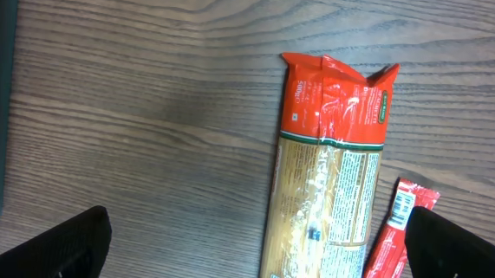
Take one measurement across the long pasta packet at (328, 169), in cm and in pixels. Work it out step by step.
Physical size ≈ 8.1 cm
Edges: (275, 164), (378, 175)
Apparent size = sqrt((378 - 275)^2 + (175 - 164)^2) = 104 px
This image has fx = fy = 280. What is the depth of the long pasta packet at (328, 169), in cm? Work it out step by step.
Distance = focal length * physical size / apparent size = 280 * 8.1 / 104 = 21.8 cm
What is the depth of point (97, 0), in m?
0.238
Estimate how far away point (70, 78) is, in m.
0.247
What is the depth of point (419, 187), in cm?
24.4
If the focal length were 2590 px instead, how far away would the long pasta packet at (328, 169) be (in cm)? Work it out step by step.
Distance = focal length * physical size / apparent size = 2590 * 8.1 / 104 = 201.7 cm
